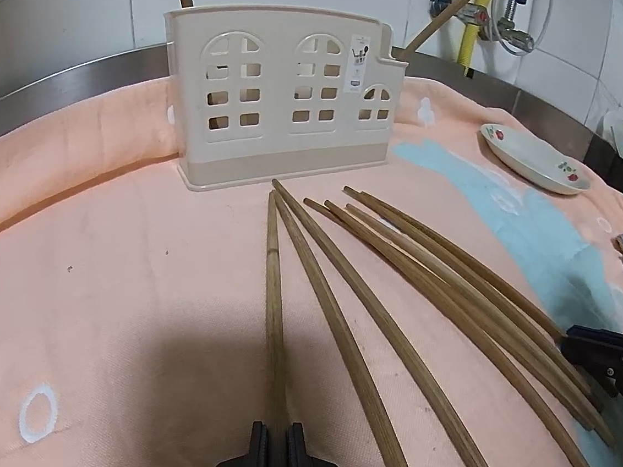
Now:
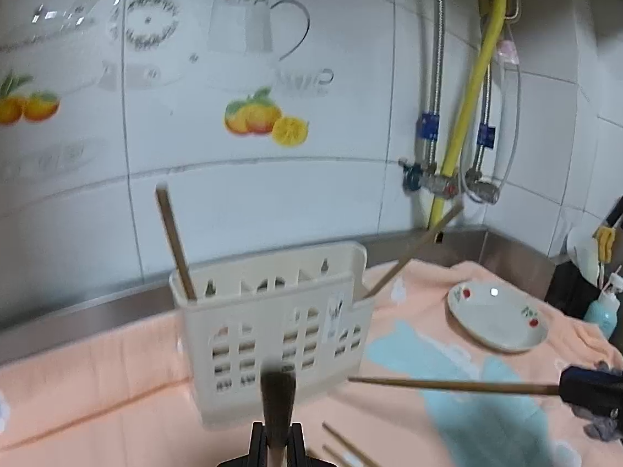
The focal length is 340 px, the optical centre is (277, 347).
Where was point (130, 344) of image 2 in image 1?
[111, 108]
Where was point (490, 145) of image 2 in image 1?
[523, 1]
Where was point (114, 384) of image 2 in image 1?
[86, 155]
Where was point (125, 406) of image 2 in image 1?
[98, 184]
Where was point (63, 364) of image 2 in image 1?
[31, 139]
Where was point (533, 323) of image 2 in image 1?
[572, 177]
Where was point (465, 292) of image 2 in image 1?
[498, 134]
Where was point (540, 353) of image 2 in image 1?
[581, 205]
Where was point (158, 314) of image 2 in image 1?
[149, 79]
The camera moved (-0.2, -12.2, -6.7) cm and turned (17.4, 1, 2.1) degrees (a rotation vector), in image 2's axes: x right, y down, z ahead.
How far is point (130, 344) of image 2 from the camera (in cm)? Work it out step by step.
Match in image 1: (111, 108)
Lens distortion: too large to triangulate
Depth ≈ 32.3 cm
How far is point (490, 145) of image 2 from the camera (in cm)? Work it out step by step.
Match in image 1: (523, 1)
Lens distortion: too large to triangulate
Depth ≈ 39.2 cm
